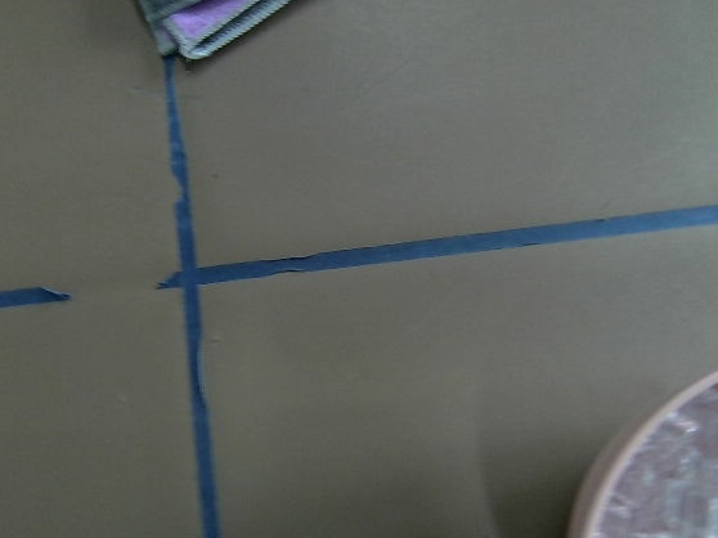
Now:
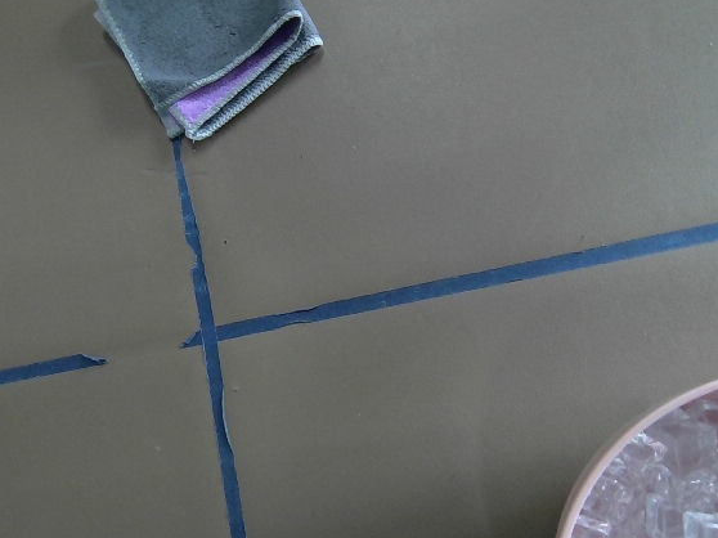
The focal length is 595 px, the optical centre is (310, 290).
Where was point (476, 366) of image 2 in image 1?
[483, 333]
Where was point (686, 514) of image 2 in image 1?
[714, 501]
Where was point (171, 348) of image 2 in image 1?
[146, 288]
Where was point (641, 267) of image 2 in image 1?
[666, 240]
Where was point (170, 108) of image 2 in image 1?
[165, 21]
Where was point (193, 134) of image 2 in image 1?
[189, 52]
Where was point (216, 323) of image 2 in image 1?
[199, 265]
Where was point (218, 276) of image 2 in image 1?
[204, 213]
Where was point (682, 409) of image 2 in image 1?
[714, 389]
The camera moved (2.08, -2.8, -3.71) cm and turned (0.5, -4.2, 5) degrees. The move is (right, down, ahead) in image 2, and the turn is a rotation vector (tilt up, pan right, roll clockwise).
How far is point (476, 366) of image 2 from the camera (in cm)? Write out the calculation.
Match in image 1: (483, 333)
Lens distortion: small
Without the rotation = (483, 333) rotated by (-0.5, 4.2, -5) degrees = (535, 322)
Shift in x = 535 - 476 = 59 px
Pixels from centre = 535 - 310 = 225 px
Depth = (focal length × move right - pixels from centre × move ahead) / shift = (595 × 2.08 - 225 × (-3.71)) / 59 = (1237.6 - (-834.75)) / 59 = 2072.35 / 59 = 35.1 cm
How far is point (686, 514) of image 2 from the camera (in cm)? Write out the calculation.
Match in image 1: (714, 501)
Lens distortion: small
Without the rotation = (714, 501) rotated by (-0.5, 4.2, -5) degrees = (801, 479)
Shift in x = 801 - 686 = 115 px
Pixels from centre = 801 - 310 = 491 px
Depth = (focal length × move right - pixels from centre × move ahead) / shift = (595 × 2.08 - 491 × (-3.71)) / 115 = (1237.6 - (-1821.61)) / 115 = 3059.21 / 115 = 26.6 cm
